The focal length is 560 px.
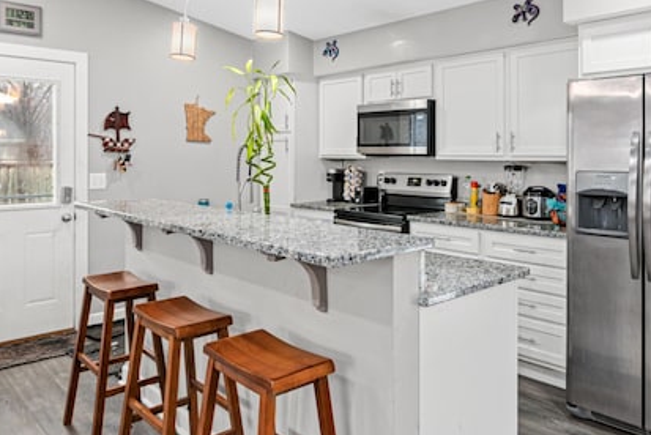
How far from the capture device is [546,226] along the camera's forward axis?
3.46m

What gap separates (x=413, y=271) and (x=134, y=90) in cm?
369

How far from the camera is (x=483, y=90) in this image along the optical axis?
3958 mm

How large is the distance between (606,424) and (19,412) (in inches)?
120

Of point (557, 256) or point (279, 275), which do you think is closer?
point (279, 275)

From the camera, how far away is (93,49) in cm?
442

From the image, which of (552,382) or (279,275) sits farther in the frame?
(552,382)

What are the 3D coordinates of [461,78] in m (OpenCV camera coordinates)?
(1.00, -1.03, 4.09)

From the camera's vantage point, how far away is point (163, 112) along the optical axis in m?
4.83

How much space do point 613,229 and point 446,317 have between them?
4.42 feet

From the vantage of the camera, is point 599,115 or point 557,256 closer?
point 599,115

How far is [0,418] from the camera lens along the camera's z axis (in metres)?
2.98

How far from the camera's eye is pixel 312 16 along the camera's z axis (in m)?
4.54

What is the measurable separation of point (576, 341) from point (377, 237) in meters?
1.67

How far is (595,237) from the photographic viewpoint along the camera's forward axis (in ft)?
9.03

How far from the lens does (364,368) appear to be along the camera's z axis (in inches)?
70.2

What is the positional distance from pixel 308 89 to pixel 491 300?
11.7ft

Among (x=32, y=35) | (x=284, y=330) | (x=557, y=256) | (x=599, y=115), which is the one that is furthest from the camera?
(x=32, y=35)

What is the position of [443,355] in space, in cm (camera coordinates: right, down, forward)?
(38, 45, 182)

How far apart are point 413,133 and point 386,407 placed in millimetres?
2935

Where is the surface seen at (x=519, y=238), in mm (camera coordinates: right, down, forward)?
(1169, 127, 3356)

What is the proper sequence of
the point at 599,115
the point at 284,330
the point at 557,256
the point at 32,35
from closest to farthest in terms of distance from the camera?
1. the point at 284,330
2. the point at 599,115
3. the point at 557,256
4. the point at 32,35

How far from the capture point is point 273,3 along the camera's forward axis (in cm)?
221
